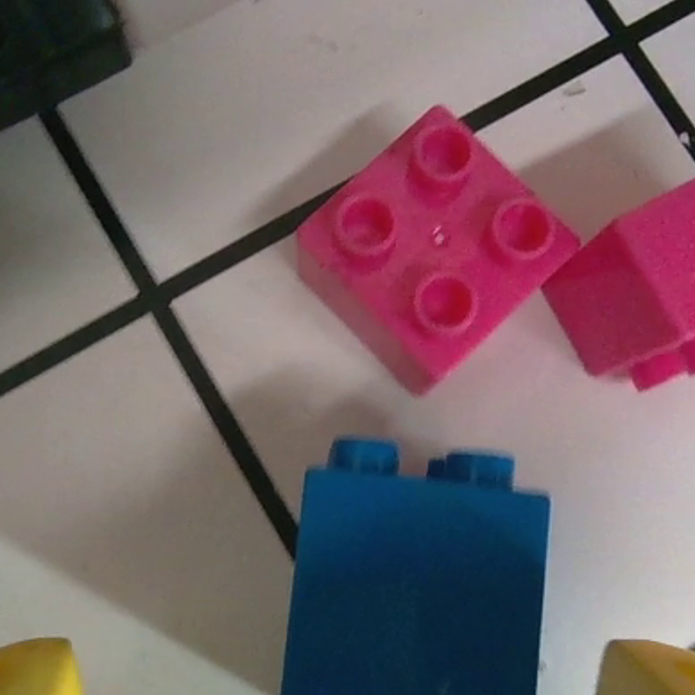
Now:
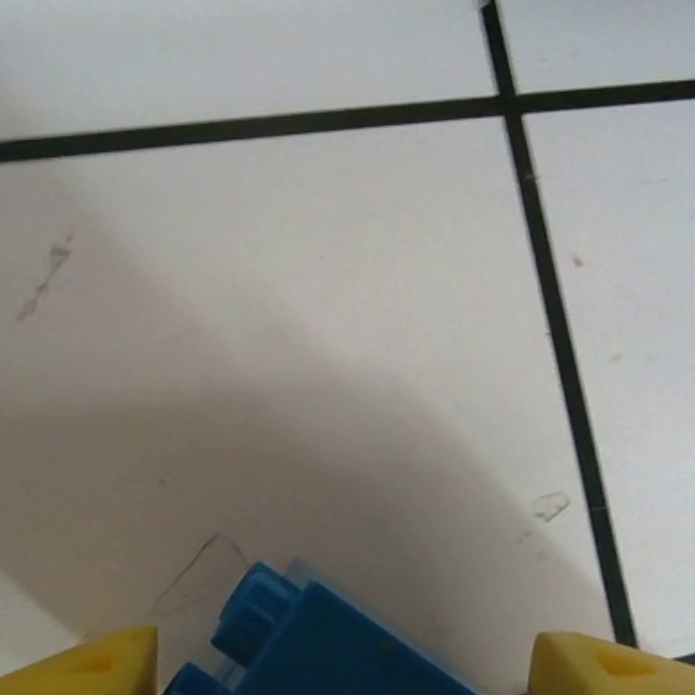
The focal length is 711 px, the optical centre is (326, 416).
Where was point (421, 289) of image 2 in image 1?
out of view
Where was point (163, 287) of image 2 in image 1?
out of view
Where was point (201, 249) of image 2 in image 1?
out of view
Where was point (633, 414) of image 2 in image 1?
out of view
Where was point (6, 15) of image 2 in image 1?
out of view
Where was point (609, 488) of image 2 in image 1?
out of view
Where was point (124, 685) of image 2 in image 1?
on the gripper
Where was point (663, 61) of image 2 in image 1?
out of view
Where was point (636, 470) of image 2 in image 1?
out of view
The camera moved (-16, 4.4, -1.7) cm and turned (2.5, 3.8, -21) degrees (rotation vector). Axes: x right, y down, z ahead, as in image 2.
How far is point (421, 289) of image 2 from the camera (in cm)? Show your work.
In image 1: out of view, so can't triangulate
Depth ~ 11.8 cm
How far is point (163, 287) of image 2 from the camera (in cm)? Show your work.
In image 1: out of view, so can't triangulate
Depth ~ 11.2 cm
